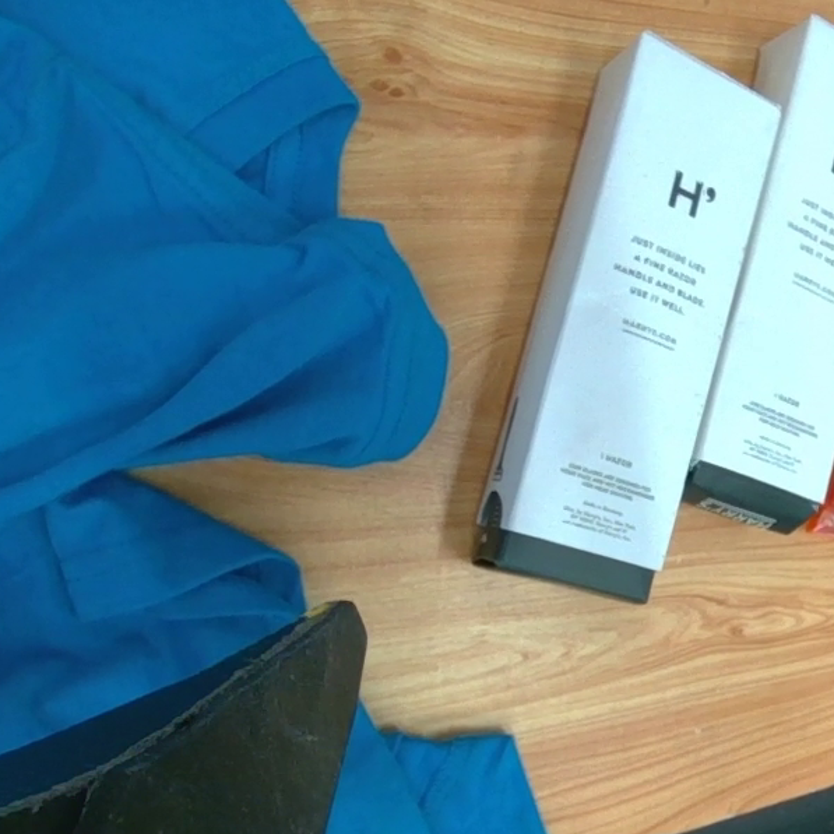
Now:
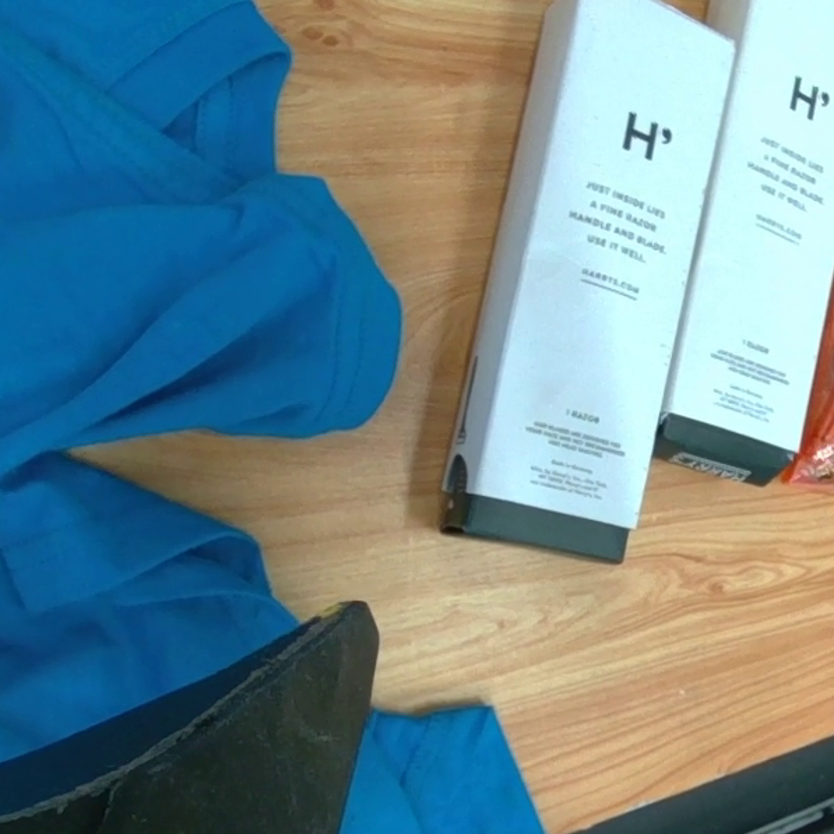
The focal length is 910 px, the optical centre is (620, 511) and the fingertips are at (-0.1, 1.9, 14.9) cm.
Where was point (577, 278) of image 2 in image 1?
[618, 328]
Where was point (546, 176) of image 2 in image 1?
[594, 229]
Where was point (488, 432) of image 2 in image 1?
[524, 471]
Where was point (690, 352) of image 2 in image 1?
[723, 402]
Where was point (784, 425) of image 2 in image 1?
[810, 476]
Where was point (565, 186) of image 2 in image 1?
[611, 239]
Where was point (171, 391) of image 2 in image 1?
[229, 419]
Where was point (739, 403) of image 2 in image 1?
[768, 453]
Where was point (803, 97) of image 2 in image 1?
out of view
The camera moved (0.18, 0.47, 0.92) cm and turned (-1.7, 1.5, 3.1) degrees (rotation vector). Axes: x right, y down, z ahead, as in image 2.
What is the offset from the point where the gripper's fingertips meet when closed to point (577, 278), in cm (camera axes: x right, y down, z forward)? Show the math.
In image 1: (618, 328)
Lens distortion: small
With the camera's turn undone = (618, 328) rotated by (1.7, -1.5, -3.1) degrees = (583, 301)
Shift in y = 301 − 278 = 23 px
Pixels from centre = 301 − 511 = -210 px
Depth = (focal length × move down − pixels from centre × move ahead) / shift = (910 × 0.47 − (-210) × 0.92) / 23 = (427.7 − (-193.2)) / 23 = 620.9 / 23 = 27.0 cm
Right of the camera = (x − centre x) × depth / focal length = (577 − 620) × 27.0 / 910 = -1.3 cm
Down from the camera = (y − centre y) × depth / focal length = (278 − 511) × 27.0 / 910 = -6.9 cm
From the fingertips = (right, down, depth) − fingertips = (-1.3, -6.9, 27.0) − (-0.1, 1.9, 14.9) = (-1.2, -8.8, 12.1) cm
Between the fingers? no
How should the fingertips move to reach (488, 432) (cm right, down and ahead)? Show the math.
In image 1: (524, 471)
Lens distortion: small
With the camera's turn undone = (524, 471) rotated by (1.7, -1.5, -3.1) degrees = (497, 450)
Shift in y = 450 − 432 = 18 px
Pixels from centre = 450 − 511 = -61 px
Depth = (focal length × move down − pixels from centre × move ahead) / shift = (910 × 0.47 − (-61) × 0.92) / 18 = (427.7 − (-56.12)) / 18 = 483.82 / 18 = 26.9 cm
Right of the camera = (x − centre x) × depth / focal length = (488 − 620) × 26.9 / 910 = -3.9 cm
Down from the camera = (y − centre y) × depth / focal length = (432 − 511) × 26.9 / 910 = -2.3 cm
From the fingertips = (right, down, depth) − fingertips = (-3.9, -2.3, 26.9) − (-0.1, 1.9, 14.9) = (-3.8, -4.2, 12.0) cm
Between the fingers? no
